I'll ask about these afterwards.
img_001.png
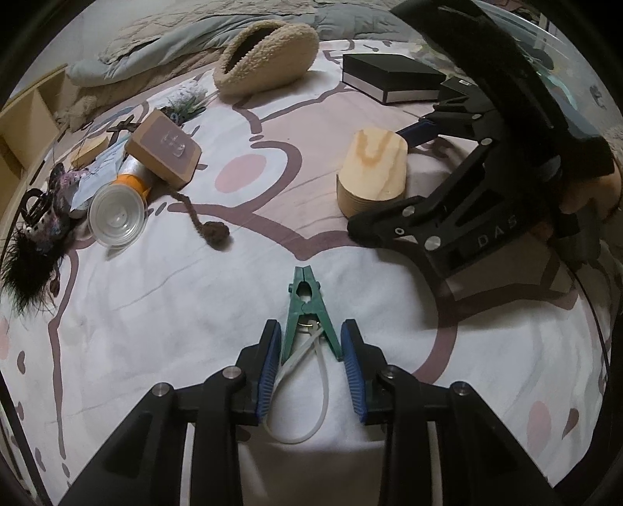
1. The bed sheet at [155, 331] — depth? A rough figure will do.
4 in.
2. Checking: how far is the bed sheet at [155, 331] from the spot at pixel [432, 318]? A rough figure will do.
6 in.
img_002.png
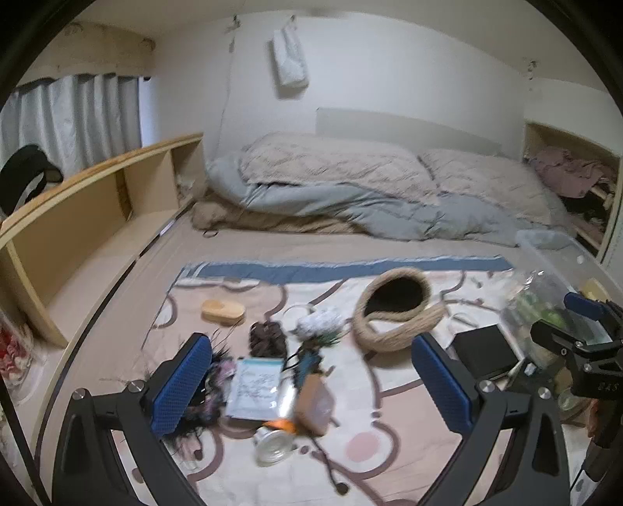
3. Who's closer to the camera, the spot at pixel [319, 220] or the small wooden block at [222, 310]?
The small wooden block at [222, 310].
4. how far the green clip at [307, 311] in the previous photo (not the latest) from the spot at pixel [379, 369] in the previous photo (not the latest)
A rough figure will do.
2 in.
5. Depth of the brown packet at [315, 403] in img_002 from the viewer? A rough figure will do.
10 in.
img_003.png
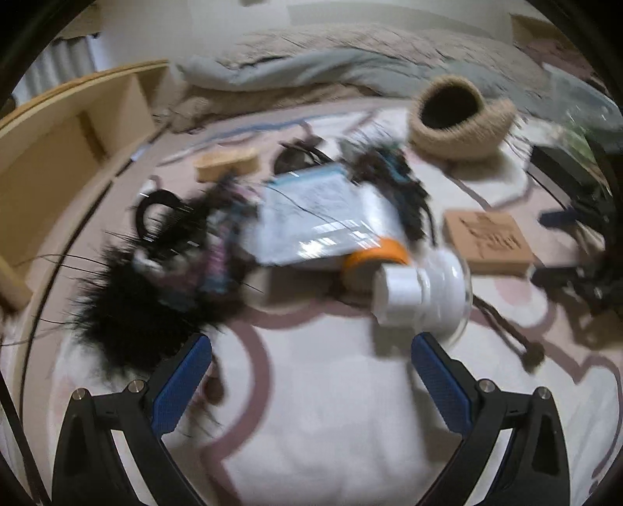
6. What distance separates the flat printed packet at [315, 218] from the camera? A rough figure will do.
6 in.
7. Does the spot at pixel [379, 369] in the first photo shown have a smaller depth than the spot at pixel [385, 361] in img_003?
Yes.
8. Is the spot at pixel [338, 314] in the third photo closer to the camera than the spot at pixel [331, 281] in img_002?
Yes.
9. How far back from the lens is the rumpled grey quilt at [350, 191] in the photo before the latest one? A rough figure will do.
28 in.
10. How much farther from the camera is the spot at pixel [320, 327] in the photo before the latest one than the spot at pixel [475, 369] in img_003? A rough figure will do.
11 in.
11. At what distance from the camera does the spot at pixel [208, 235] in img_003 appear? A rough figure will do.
5 in.
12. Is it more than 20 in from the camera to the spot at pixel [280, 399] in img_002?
No.
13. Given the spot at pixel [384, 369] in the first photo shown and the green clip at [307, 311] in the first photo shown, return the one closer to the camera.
The spot at pixel [384, 369] in the first photo shown.
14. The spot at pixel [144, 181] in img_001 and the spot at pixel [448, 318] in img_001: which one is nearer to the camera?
The spot at pixel [448, 318] in img_001.
